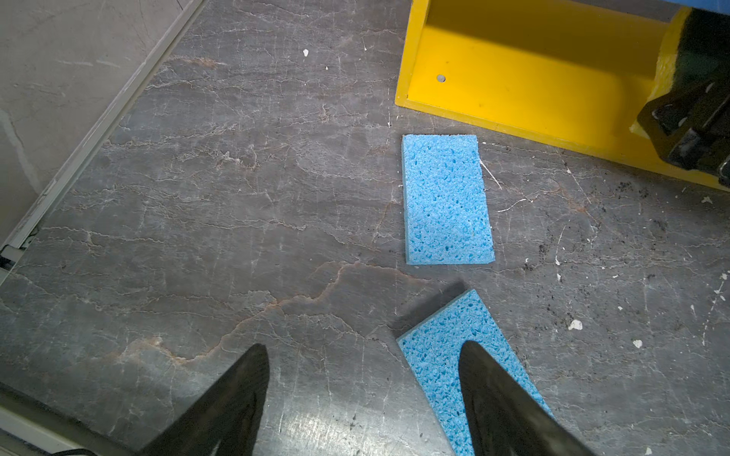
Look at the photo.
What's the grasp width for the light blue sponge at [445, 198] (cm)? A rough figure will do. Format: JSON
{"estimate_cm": 8}
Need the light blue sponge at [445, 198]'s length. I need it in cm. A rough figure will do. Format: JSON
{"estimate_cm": 12}
